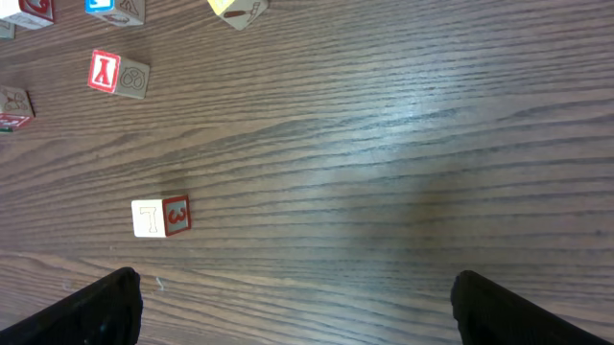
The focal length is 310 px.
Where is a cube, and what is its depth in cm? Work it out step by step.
Pixel: (160, 215)
Edges: (160, 200), (163, 237)
Size in the image = √((163 - 160)² + (237 - 200)²) = 37 px
Actual size ≈ 2.8 cm
Depth = focal length · actual size / size in the image = 310 · 2.8 / 37 = 23.5 cm
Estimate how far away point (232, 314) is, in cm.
25.4
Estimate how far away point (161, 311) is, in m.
0.278
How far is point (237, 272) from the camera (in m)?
0.250
